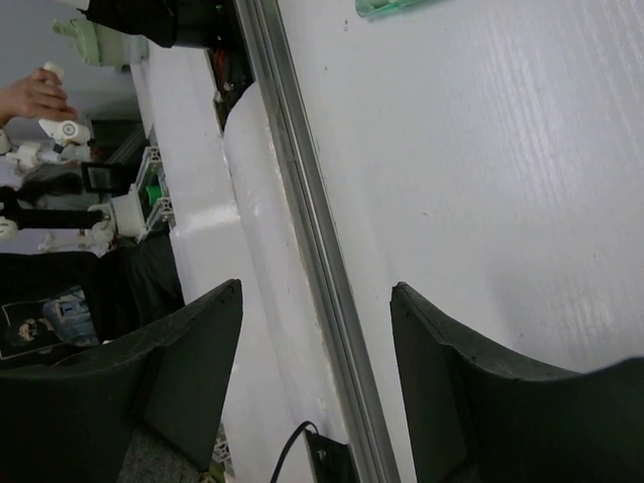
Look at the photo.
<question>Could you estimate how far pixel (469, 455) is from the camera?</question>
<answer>It's 6.6 centimetres away.</answer>
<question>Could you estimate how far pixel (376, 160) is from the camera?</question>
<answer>It's 31.0 centimetres away.</answer>
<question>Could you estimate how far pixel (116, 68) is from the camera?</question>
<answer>It's 243.6 centimetres away.</answer>
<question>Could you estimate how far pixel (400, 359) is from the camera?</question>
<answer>It's 12.8 centimetres away.</answer>
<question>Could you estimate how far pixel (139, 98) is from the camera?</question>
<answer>It's 93.9 centimetres away.</answer>
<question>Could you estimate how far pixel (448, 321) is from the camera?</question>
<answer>It's 10.2 centimetres away.</answer>
